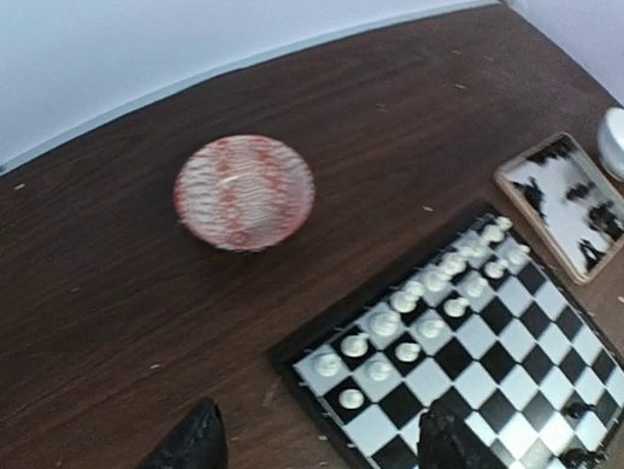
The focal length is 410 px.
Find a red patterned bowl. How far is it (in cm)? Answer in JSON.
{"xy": [245, 187], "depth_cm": 39.5}
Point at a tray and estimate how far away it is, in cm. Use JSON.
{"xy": [553, 181], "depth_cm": 46.7}
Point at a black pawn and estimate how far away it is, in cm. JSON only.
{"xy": [577, 457], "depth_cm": 26.8}
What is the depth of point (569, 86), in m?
0.59
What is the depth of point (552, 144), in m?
0.50
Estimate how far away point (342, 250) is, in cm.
38.6
